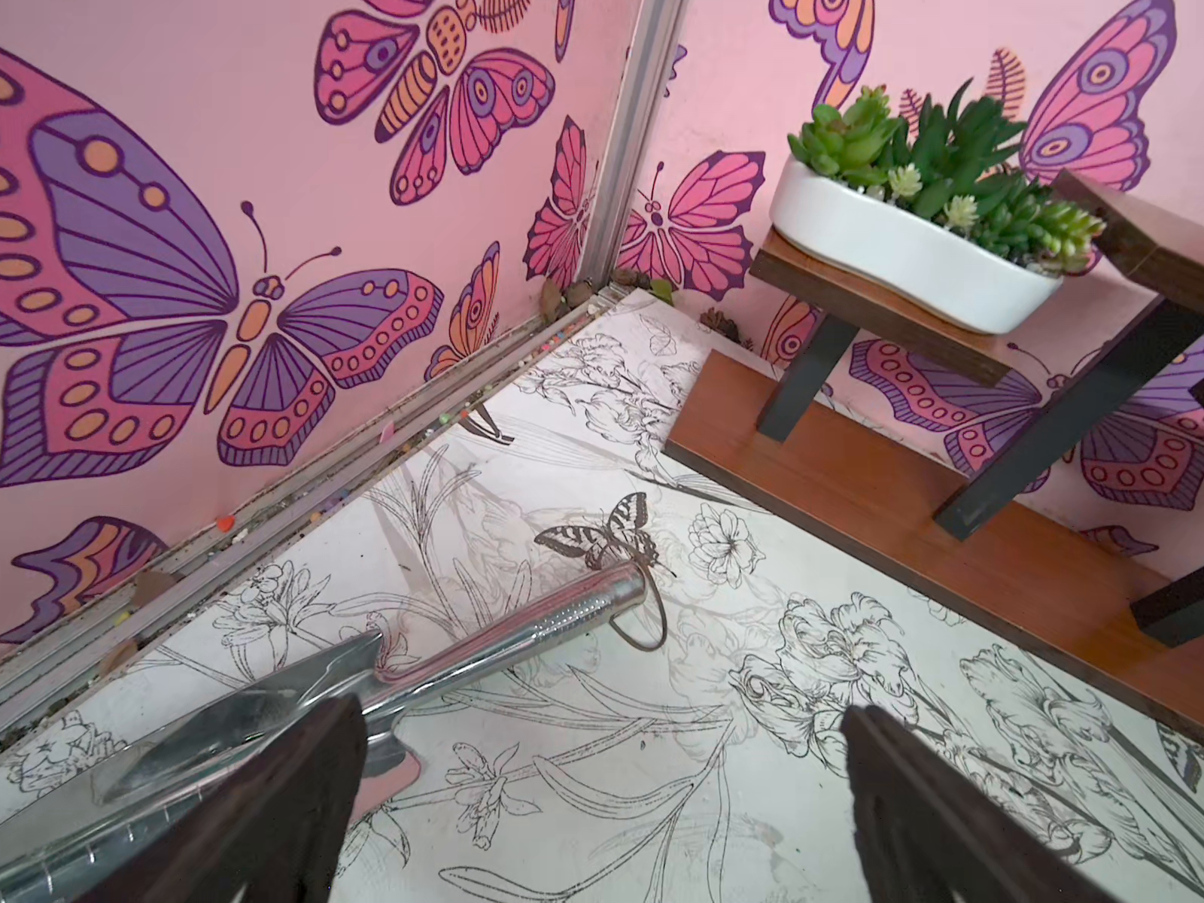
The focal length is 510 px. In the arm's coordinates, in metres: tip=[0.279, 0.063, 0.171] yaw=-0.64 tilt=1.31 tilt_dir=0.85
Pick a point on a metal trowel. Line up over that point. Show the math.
Metal trowel: pixel (543, 625)
Where the gripper would land: (497, 887)
Gap right in the picture ≈ 0.005 m
Gap up in the picture ≈ 0.089 m
Picture right, in the arm's axes = (cos(yaw), sin(yaw)) = (cos(-0.64), sin(-0.64)) = (0.802, -0.597)
Picture up, in the arm's axes = (-sin(yaw), cos(yaw)) = (0.597, 0.802)
Move = gap right × picture right + gap up × picture up = 0.005 × (0.802, -0.597) + 0.089 × (0.597, 0.802) = (0.057, 0.068) m
Target = tip + move = (0.279, 0.063) + (0.057, 0.068) = (0.336, 0.131) m
Distance to move = √(0.057² + 0.068²) = 0.089 m
Lined up already (within 0.02 m)? 0.089 ≥ 0.02, so no
